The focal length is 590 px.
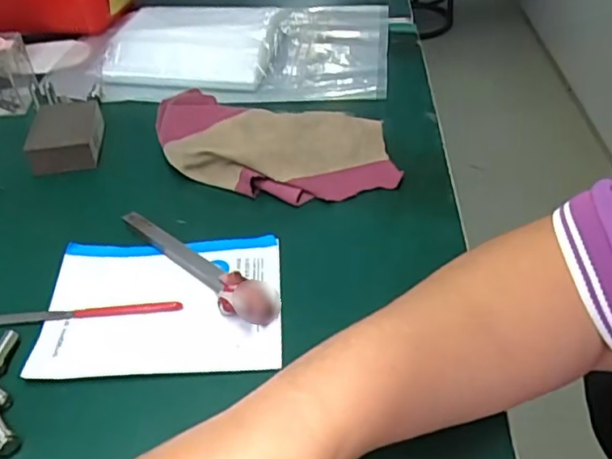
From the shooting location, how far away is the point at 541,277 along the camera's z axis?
285 millimetres

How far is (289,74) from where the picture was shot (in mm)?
532

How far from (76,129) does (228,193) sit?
0.136 metres

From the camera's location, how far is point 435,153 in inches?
17.98

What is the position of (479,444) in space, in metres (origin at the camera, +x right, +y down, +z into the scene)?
(0.078, 0.096, 0.267)

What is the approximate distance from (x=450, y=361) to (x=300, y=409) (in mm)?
69

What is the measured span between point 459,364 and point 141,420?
0.160m

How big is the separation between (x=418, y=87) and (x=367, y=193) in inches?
6.83

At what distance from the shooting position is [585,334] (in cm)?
28.5

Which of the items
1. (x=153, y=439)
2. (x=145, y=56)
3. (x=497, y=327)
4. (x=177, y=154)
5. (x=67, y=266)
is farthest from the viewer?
(x=145, y=56)

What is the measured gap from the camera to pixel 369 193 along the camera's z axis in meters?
0.422

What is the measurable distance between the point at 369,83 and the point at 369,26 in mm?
120

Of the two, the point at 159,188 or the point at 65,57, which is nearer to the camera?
the point at 159,188

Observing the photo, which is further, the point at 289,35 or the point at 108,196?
the point at 289,35

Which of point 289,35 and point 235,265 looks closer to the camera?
point 235,265

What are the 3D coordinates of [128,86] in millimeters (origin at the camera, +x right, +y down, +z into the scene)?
(-174, -140, 575)

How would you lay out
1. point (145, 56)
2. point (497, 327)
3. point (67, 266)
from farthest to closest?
point (145, 56) > point (67, 266) > point (497, 327)

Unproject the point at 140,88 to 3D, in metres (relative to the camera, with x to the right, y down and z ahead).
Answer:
(-0.161, -0.137, 0.571)

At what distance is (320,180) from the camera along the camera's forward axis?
0.427 meters

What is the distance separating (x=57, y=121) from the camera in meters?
0.466

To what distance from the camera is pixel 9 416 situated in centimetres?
30.1

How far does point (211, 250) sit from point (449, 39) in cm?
212.7

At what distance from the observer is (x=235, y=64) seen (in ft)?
1.771
